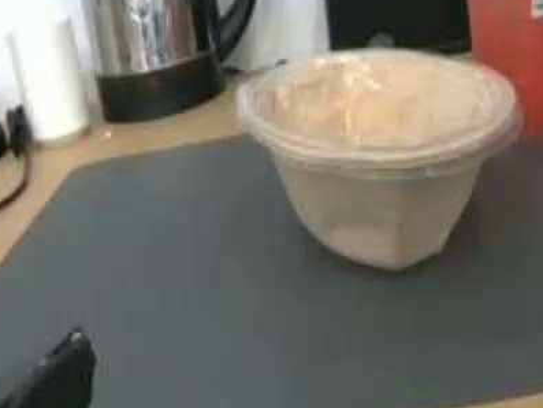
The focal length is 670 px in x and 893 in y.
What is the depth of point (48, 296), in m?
0.423
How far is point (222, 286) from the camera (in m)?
0.395
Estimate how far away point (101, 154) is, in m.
0.682
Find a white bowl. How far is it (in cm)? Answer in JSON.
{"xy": [364, 185], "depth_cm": 33.4}
